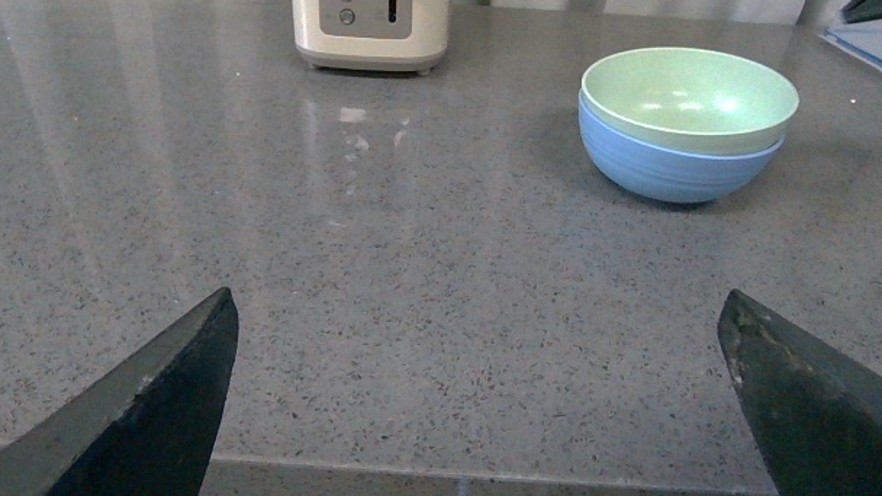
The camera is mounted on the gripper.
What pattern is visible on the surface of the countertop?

Fine, dark speckles

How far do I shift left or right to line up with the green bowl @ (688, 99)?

Right by 19.8cm.

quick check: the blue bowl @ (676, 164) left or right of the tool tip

Right.

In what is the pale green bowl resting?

The pale green bowl is resting inside a blue bowl.

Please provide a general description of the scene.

A grey speckled countertop holds a pale green bowl nested in a blue bowl towards the right. The lower part of a cream appliance resembling a toaster is visible at the back. Two dark gripper fingers extend into the view from the lower left and lower right.

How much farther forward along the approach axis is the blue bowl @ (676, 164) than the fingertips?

~22.9cm.

